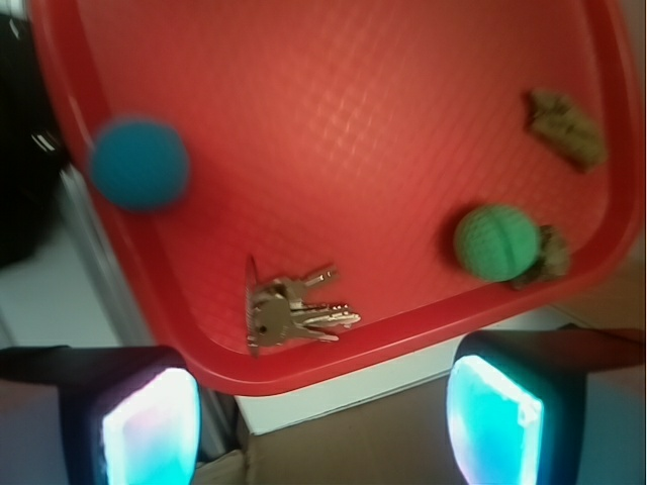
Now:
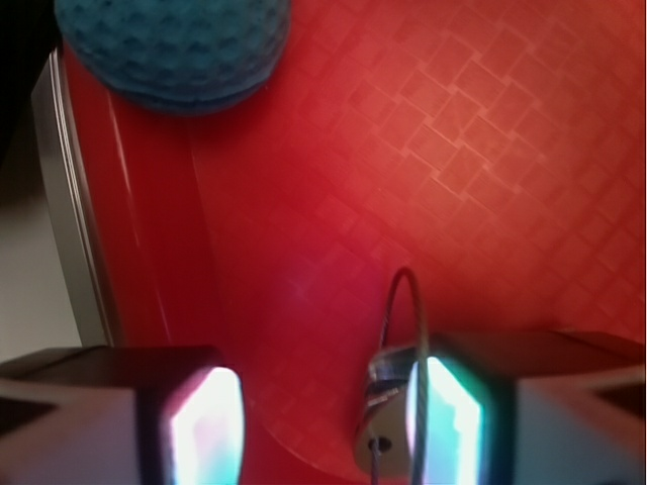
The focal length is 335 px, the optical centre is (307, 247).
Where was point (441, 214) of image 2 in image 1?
[270, 227]
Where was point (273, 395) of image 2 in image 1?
[212, 322]
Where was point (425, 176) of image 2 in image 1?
[259, 212]
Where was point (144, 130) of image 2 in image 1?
[130, 213]
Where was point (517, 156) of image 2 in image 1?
[297, 198]
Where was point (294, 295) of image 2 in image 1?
[213, 273]
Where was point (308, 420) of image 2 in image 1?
[232, 331]
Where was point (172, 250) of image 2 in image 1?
[152, 263]
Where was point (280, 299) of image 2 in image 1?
[207, 276]
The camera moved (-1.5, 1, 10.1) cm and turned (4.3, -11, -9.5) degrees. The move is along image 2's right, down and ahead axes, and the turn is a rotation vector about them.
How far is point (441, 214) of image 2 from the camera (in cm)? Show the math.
Match in image 1: (270, 227)
Lens distortion: small
Without the rotation = (270, 227) rotated by (-4.3, 11, 9.5) degrees = (336, 252)
Disparity in x = 336 - 441 = -105 px
Pixels from centre = 336 - 307 = 29 px
Depth = (focal length · move right - pixels from centre · move ahead) / disparity = (335 · (-1.5) - 29 · 10.1) / (-105) = (-502.5 - 292.9) / (-105) = -795.4 / (-105) = 7.6 cm
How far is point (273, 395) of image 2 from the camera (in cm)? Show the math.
Match in image 1: (212, 322)
Lens distortion: small
Without the rotation = (212, 322) rotated by (-4.3, 11, 9.5) degrees = (265, 334)
Disparity in y = 334 - 395 = -61 px
Pixels from centre = 334 - 247 = 87 px
Depth = (focal length · move down - pixels from centre · move ahead) / disparity = (335 · 1 - 87 · 10.1) / (-61) = (335 - 878.7) / (-61) = -543.7 / (-61) = 8.9 cm
